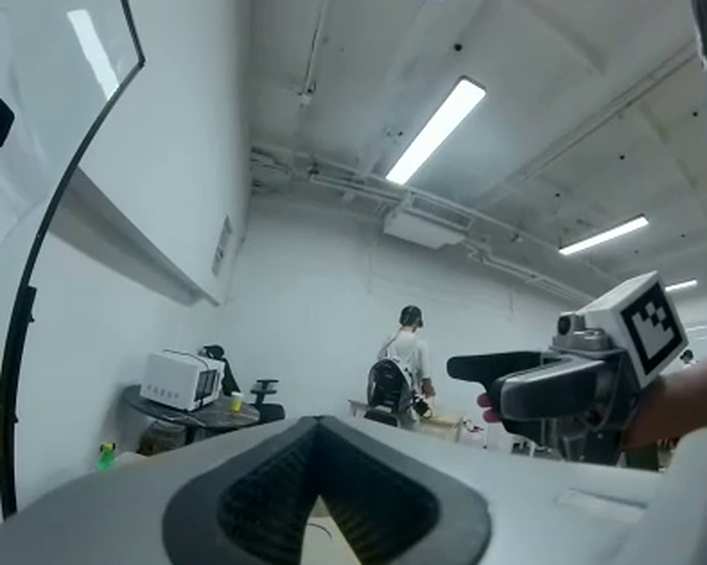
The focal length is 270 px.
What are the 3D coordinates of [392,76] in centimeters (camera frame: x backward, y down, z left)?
(-206.8, -183.2, -37.8)

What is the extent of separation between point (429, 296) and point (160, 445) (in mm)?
3703

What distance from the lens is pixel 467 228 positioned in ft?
11.46

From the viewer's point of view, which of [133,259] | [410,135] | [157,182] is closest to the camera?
[157,182]

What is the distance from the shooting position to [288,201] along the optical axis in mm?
3666

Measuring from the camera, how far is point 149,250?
1201 mm

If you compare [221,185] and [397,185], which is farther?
[397,185]

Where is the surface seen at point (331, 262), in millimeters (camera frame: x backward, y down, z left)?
(-3639, -272, 303)

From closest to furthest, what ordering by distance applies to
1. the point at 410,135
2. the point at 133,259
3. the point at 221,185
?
the point at 133,259 < the point at 221,185 < the point at 410,135

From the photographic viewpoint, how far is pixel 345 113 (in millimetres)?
2509

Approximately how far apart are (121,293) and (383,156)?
2.94m

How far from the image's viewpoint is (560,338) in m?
0.23

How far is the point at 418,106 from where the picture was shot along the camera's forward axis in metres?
2.35

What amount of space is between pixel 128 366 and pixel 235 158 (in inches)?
78.96

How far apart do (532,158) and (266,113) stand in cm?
296.6

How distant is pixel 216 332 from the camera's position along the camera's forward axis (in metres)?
2.98

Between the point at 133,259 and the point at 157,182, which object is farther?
the point at 133,259

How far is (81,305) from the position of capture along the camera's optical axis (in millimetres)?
790

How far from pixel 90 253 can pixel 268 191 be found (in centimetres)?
300.4

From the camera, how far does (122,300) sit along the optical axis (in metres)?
1.12

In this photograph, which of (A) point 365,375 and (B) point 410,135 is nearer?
(B) point 410,135

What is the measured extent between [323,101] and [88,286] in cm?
251.5

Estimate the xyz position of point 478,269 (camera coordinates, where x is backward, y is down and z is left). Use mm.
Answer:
(-4389, -217, -2108)
